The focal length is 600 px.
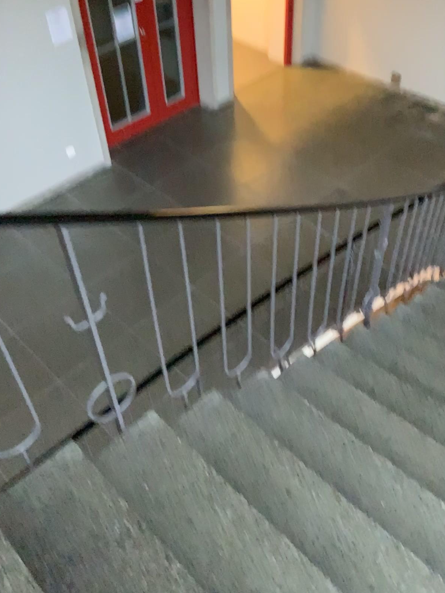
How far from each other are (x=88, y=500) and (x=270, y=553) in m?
0.55

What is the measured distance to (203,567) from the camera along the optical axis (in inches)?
67.4

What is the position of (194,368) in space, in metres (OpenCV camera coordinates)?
(-0.10, 0.27, 2.28)

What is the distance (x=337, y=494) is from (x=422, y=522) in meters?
0.31

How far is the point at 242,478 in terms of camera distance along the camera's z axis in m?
2.06

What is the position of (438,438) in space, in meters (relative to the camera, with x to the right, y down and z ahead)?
(0.95, 0.62, 2.64)

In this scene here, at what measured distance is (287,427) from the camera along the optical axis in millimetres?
2401

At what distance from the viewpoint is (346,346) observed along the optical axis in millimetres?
3181

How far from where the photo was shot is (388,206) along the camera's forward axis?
3.19m

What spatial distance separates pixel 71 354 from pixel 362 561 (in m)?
3.24

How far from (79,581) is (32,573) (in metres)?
0.15

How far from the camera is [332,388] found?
9.07 ft

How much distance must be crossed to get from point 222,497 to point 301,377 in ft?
3.37

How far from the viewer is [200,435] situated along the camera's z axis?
221 cm

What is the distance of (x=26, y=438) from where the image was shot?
4188 mm

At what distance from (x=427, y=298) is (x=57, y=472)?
3205mm

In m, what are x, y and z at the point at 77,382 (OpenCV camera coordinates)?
(-1.09, 0.64, 4.50)

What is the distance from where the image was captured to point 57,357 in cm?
461
